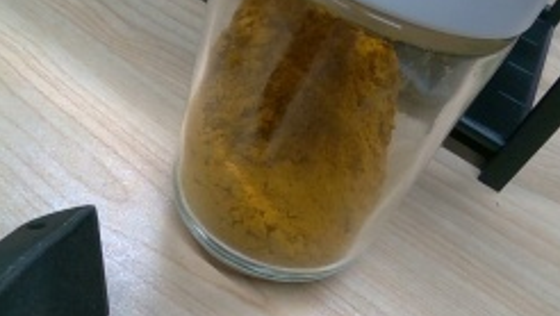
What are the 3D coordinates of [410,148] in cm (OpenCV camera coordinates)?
(3.1, -0.2, 11.7)

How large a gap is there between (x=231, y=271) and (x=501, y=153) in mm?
128

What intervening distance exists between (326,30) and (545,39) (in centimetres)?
30.3

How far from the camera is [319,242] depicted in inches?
5.34

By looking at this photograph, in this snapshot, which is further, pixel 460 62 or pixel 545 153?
pixel 545 153

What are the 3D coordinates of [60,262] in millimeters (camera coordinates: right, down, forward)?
(-33, 16, 74)

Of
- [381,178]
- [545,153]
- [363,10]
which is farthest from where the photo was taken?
[545,153]

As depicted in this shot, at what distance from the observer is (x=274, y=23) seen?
9.9 cm

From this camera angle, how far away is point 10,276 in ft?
0.207

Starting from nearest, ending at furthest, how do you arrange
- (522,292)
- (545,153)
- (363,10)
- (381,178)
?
(363,10) → (381,178) → (522,292) → (545,153)

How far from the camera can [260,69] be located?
0.350ft

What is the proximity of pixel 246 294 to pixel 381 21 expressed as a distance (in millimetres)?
88

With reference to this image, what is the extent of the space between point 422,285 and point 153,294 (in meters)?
0.088

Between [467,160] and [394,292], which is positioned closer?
[394,292]

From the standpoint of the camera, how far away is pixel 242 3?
4.05 inches

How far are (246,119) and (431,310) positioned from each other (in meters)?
0.092

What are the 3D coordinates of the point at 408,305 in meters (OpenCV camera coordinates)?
(0.042, 0.048, 0.157)

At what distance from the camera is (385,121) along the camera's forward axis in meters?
0.108

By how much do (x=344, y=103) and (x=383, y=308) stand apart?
0.259ft

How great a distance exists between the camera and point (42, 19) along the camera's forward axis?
0.662 ft

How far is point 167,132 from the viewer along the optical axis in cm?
17.7

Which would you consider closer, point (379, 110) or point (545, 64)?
point (379, 110)

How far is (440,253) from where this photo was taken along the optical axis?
17.7 centimetres
